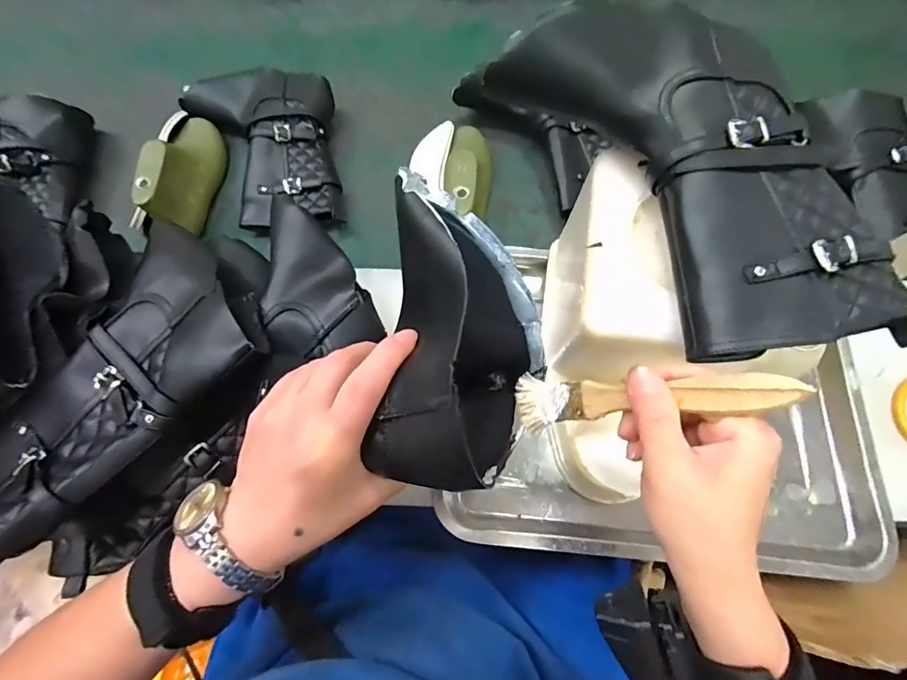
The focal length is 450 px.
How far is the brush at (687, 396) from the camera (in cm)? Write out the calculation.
Edges: (514, 398), (813, 393)
Physical span parallel to the image plane ≈ 15.5 cm
Span in pixels = sqrt((813 - 514)^2 + (398 - 393)^2) = 299 px
Distance = focal length * physical span / span in pixels = 450 * 15.5 / 299 = 23.3 cm
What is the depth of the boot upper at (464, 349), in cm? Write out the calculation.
Edges: (472, 213), (437, 489)
Physical span parallel to the image plane ≈ 15.3 cm
Span in pixels = sqrt((472 - 437)^2 + (489 - 213)^2) = 278 px
Distance = focal length * physical span / span in pixels = 450 * 15.3 / 278 = 24.8 cm
